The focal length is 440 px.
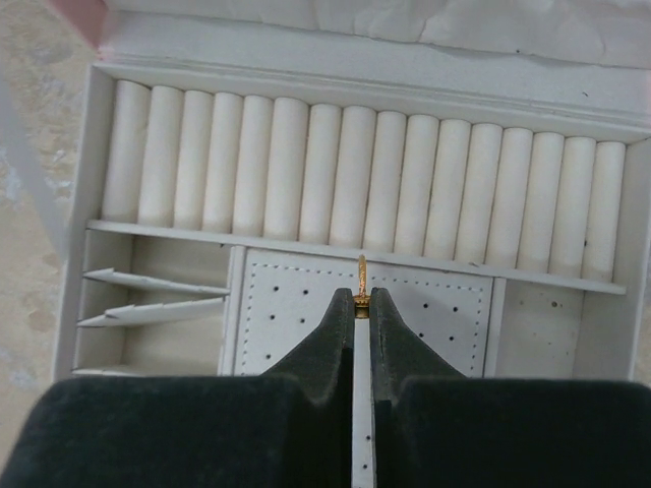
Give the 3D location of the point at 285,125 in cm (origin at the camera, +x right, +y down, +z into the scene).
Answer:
(-1.6, -4.9, 18.7)

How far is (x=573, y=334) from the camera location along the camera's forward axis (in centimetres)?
19.8

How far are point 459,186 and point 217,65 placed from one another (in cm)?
10.9

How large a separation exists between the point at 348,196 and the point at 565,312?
11.7cm

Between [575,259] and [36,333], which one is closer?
[575,259]

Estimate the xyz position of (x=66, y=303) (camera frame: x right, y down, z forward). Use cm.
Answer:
(-10.1, 2.3, 18.2)

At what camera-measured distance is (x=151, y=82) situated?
7.46 inches

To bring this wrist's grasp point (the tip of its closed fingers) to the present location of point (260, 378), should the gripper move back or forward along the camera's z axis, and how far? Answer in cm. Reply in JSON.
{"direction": "back", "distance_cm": 11.4}

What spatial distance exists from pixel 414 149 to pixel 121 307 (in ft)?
0.480

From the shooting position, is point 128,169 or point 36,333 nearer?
point 128,169

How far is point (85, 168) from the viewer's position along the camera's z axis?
0.182m

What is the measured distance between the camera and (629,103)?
0.523 feet

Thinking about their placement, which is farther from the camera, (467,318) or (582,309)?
(582,309)

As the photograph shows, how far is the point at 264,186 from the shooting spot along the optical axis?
19.1 cm

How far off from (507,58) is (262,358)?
15.4 cm

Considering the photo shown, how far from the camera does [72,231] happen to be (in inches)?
7.10

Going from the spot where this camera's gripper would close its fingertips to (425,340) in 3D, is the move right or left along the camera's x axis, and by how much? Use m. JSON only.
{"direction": "right", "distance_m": 0.028}

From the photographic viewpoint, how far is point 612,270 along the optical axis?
172 millimetres

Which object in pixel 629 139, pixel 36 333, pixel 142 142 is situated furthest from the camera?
pixel 36 333

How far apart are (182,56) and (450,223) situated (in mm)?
125

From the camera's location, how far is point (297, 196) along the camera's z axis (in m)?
0.188

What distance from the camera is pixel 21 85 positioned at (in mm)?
273

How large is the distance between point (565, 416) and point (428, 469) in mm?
11

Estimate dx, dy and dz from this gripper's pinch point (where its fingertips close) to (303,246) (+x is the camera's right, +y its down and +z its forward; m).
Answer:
(-0.021, -0.017, 0.030)

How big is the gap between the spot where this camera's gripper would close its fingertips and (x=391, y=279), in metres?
0.033

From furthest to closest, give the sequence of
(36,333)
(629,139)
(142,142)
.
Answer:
1. (36,333)
2. (142,142)
3. (629,139)

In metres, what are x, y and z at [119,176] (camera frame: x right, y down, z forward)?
(-0.084, -0.028, 0.191)
